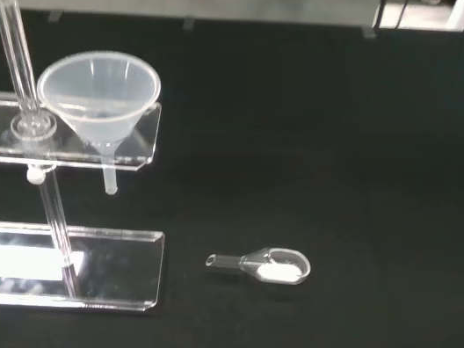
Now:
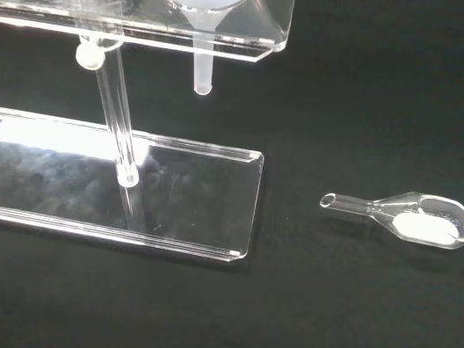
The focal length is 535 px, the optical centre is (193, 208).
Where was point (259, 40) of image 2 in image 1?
[137, 158]
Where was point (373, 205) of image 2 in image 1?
[240, 259]
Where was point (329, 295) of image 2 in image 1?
[216, 325]
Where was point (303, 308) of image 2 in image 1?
[199, 336]
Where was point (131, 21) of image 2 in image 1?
[61, 153]
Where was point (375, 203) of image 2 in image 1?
[242, 258]
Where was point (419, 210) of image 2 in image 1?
[271, 260]
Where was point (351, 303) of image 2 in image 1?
[231, 328]
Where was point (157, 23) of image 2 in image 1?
[77, 153]
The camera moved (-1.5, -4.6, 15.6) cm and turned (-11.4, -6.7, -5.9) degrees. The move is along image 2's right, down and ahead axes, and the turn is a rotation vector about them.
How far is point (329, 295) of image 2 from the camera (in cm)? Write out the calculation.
In image 1: (216, 325)
Lens distortion: small
With the camera's turn undone = (216, 325) rotated by (11.4, 6.7, 5.9) degrees = (271, 222)
Shift in y = 222 - 295 = -73 px
Pixels from centre = 222 - 208 = 14 px
Depth = (focal length * move down - pixels from centre * move ahead) / shift = (535 * (-4.6) - 14 * 15.6) / (-73) = (-2461 - 218.4) / (-73) = -2679.4 / (-73) = 36.7 cm
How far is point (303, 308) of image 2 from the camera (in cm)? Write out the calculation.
In image 1: (199, 336)
Lens distortion: small
With the camera's turn undone = (199, 336) rotated by (11.4, 6.7, 5.9) degrees = (253, 231)
Shift in y = 231 - 308 = -77 px
Pixels from centre = 231 - 208 = 23 px
Depth = (focal length * move down - pixels from centre * move ahead) / shift = (535 * (-4.6) - 23 * 15.6) / (-77) = (-2461 - 358.8) / (-77) = -2819.8 / (-77) = 36.6 cm
